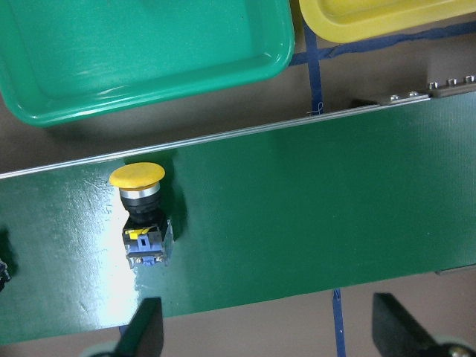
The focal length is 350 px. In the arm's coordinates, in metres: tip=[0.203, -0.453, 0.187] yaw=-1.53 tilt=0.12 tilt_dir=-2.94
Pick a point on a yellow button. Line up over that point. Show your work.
Yellow button: at (134, 176)
Going straight down, the gripper lands at: (251, 216)
Error right in the picture ≈ -0.083 m
Error up in the picture ≈ 0.040 m
Picture right, in the arm's axes = (cos(yaw), sin(yaw)) = (cos(-1.53), sin(-1.53)) = (0.041, -0.999)
Picture up, in the arm's axes = (-sin(yaw), cos(yaw)) = (0.999, 0.041)
Move = error right × picture right + error up × picture up = -0.083 × (0.041, -0.999) + 0.040 × (0.999, 0.041) = (0.037, 0.085) m
New position = tip + move = (0.203, -0.453) + (0.037, 0.085) = (0.240, -0.368) m
Length of the move = √(0.037² + 0.085²) = 0.093 m
Lined up before moving (within 0.02 m)? 0.093 ≥ 0.02, so no
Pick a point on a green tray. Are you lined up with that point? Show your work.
Green tray: at (78, 59)
Going straight down, the gripper lands at: (251, 216)
Error right in the picture ≈ -0.149 m
Error up in the picture ≈ 0.130 m
Picture right, in the arm's axes = (cos(yaw), sin(yaw)) = (cos(-1.53), sin(-1.53)) = (0.041, -0.999)
Picture up, in the arm's axes = (-sin(yaw), cos(yaw)) = (0.999, 0.041)
Move = error right × picture right + error up × picture up = -0.149 × (0.041, -0.999) + 0.130 × (0.999, 0.041) = (0.124, 0.154) m
New position = tip + move = (0.203, -0.453) + (0.124, 0.154) = (0.327, -0.299) m
Length of the move = √(0.124² + 0.154²) = 0.198 m
Lined up (within 0.02 m)? 0.198 ≥ 0.02, so no
